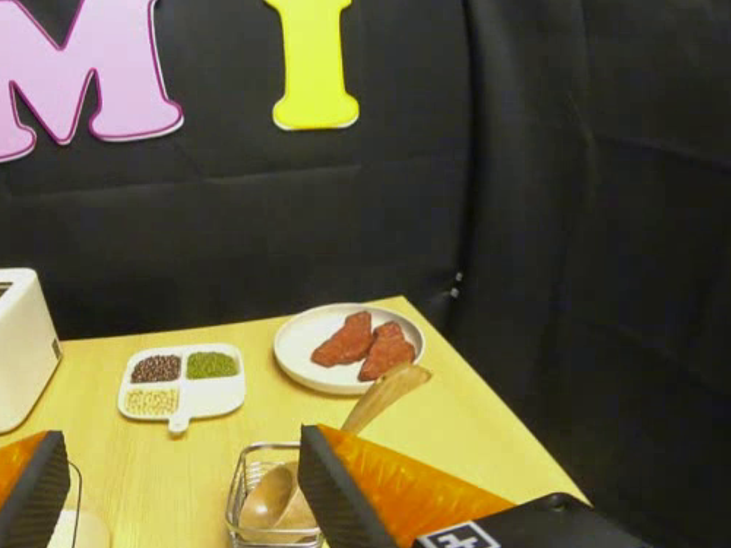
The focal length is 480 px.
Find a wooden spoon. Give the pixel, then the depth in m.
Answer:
[389, 392], 0.313 m

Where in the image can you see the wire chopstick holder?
[269,542]

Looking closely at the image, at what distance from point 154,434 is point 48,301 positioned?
39.7 cm

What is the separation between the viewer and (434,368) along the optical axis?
616 millimetres

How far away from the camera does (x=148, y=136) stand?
2.130 feet

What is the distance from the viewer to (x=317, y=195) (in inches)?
33.14

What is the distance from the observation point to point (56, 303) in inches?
26.37

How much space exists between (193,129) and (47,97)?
247 mm

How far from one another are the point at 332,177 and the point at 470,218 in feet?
1.21

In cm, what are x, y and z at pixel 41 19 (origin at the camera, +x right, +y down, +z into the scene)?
(-45.2, -44.7, 48.3)

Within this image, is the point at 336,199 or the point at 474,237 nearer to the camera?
the point at 336,199

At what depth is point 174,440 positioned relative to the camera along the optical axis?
0.46 metres

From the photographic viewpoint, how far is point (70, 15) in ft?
1.66

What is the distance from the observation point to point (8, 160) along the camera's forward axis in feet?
1.78

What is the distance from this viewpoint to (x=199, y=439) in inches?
18.32

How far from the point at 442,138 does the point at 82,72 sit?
70.2 centimetres

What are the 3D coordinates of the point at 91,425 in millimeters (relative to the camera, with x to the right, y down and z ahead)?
(-299, 214, 454)

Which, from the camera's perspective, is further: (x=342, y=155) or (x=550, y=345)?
(x=550, y=345)

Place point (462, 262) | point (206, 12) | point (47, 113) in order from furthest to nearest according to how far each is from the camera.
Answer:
point (462, 262), point (206, 12), point (47, 113)
